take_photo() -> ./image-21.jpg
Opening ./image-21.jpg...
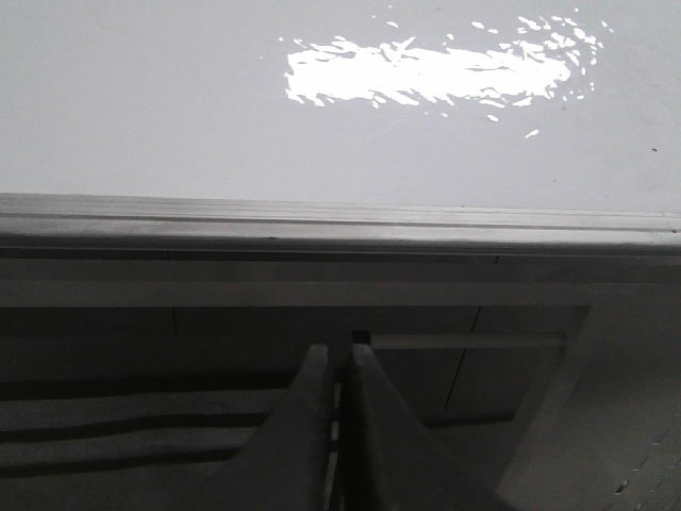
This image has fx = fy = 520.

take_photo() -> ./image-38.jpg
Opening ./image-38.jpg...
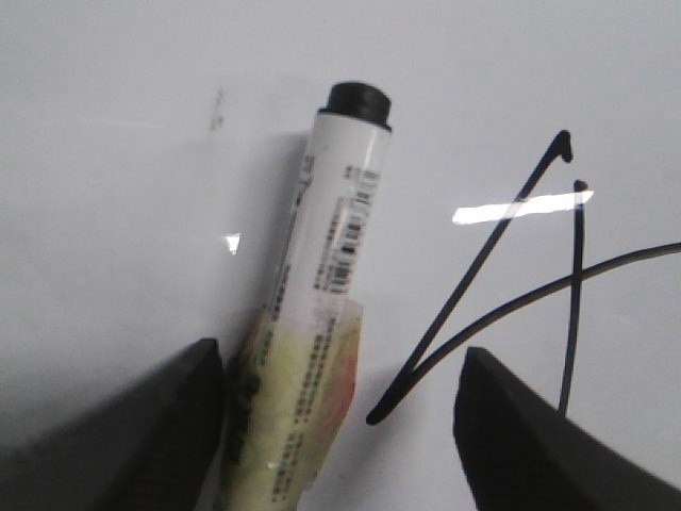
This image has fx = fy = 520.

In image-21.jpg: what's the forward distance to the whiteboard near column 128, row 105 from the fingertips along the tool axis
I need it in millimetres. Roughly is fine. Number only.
146

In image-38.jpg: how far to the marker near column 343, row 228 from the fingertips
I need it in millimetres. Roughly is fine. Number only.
39

